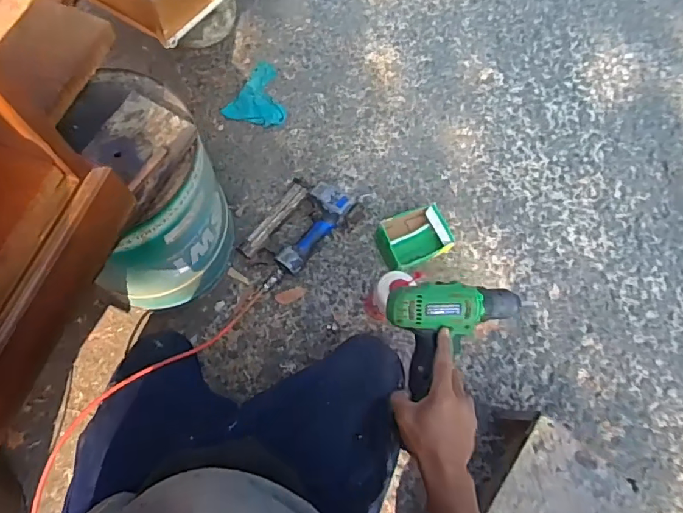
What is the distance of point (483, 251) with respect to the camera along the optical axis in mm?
1037

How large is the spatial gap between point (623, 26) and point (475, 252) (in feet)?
2.878

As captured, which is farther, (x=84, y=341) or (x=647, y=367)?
(x=647, y=367)

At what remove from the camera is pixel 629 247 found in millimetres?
1075

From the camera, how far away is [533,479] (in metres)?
0.740

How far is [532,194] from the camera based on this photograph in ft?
3.595

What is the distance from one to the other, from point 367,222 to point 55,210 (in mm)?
672

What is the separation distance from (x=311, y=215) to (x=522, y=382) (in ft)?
1.724

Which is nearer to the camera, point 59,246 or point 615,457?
point 59,246

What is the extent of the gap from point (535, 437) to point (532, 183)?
583mm

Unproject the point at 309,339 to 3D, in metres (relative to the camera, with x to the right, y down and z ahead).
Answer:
(-0.066, 0.162, 0.937)

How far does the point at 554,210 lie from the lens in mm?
1088

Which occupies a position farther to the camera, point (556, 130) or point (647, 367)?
point (556, 130)

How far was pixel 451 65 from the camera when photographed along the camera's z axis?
1.195 m

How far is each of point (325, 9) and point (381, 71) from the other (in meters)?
0.253

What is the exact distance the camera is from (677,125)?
3.959ft

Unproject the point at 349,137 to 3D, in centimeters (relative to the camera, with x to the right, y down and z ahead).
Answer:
(1.7, -27.9, 109.0)

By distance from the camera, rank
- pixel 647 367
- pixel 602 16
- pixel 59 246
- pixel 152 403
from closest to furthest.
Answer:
pixel 59 246
pixel 152 403
pixel 647 367
pixel 602 16

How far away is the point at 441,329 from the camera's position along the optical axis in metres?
0.625

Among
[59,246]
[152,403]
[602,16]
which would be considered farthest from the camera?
[602,16]

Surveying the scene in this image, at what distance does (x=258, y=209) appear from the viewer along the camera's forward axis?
3.314 ft

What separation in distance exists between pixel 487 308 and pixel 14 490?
0.858 m

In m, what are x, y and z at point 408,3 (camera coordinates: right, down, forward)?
(0.181, -0.696, 1.270)
